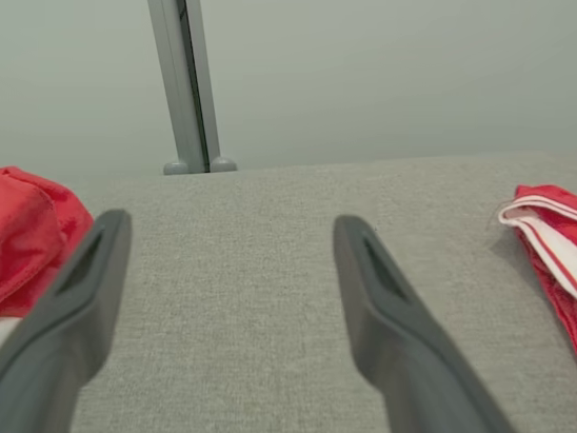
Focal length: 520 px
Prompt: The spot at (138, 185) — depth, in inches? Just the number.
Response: 17.4

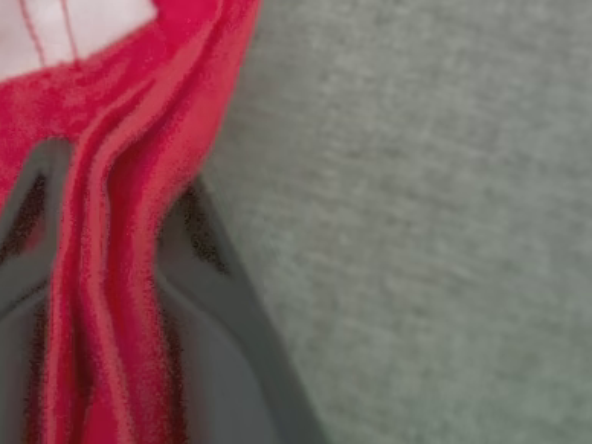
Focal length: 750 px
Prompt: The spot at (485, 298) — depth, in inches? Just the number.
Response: 3.7

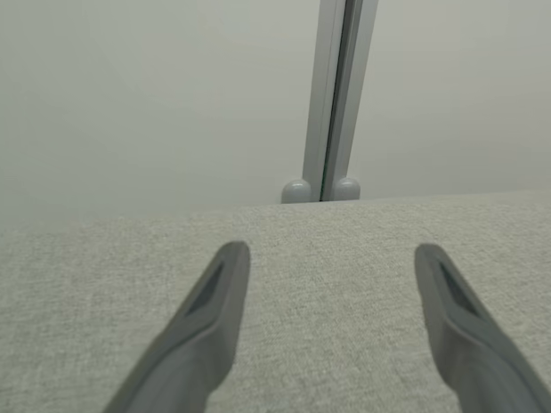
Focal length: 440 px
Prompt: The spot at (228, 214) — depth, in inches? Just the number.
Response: 10.2

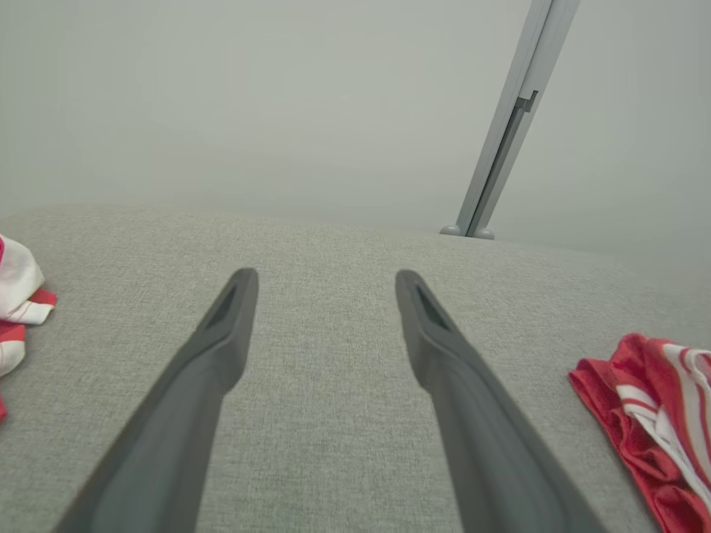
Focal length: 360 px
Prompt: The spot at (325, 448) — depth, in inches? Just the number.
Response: 7.4

